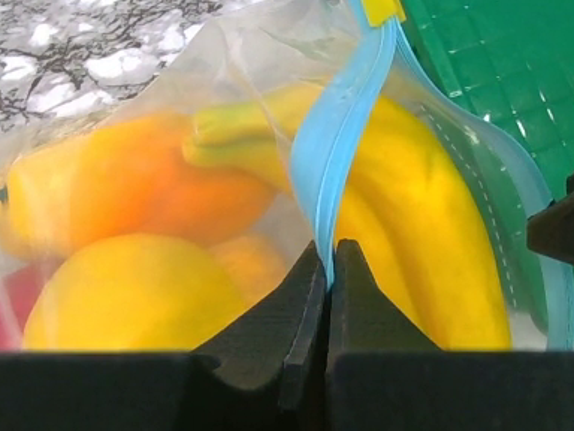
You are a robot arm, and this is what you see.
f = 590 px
Give the depth of the point at [120, 26] relative to the camera. Measure in centimeters. No need to be exact. Digits only.
36
Compute the depth of the point at [73, 2] in camera coordinates. Measure in centimeters. No need to be exact. Digits only.
36
I'm checking: the point at [492, 32] further than 20 cm from the camera?
Yep
Could you check if the point at [38, 5] is closer to the camera than 70 cm?
Yep
